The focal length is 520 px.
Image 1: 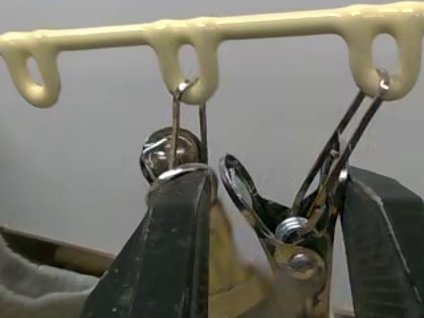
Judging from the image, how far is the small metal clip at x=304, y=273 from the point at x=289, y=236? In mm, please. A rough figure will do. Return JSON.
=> {"result_mm": 8}
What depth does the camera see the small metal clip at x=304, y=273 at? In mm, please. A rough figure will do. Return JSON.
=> {"result_mm": 106}
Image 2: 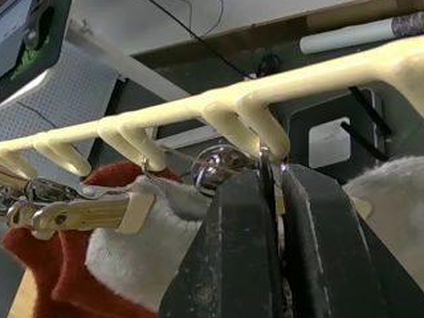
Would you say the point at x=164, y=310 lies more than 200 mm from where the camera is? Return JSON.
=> {"result": false}
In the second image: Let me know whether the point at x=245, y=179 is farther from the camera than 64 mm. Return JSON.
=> {"result": true}
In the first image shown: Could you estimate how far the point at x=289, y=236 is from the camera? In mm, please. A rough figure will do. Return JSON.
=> {"result_mm": 105}
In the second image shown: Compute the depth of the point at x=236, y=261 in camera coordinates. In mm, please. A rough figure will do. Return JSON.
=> {"result_mm": 69}
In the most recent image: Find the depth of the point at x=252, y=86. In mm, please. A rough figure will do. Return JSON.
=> {"result_mm": 95}
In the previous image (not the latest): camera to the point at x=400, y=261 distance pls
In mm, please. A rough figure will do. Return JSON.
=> {"result_mm": 72}
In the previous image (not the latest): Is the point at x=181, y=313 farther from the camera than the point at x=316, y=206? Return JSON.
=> {"result": false}
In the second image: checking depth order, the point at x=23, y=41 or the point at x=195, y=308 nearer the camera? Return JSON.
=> {"result": "point at x=195, y=308"}
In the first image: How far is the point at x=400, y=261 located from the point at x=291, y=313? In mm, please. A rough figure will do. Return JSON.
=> {"result_mm": 45}
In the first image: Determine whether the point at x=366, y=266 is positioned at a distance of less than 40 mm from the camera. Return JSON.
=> {"result": false}
